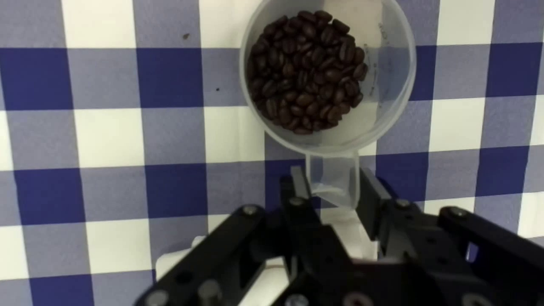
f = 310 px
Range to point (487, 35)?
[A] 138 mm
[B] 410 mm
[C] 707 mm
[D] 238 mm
D
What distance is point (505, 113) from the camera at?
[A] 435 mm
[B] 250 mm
B
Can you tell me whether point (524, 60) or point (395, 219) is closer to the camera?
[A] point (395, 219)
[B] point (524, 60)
A
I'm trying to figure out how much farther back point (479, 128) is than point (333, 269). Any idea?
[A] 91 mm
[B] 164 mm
B
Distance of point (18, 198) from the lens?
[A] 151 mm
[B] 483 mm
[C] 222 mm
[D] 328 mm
C
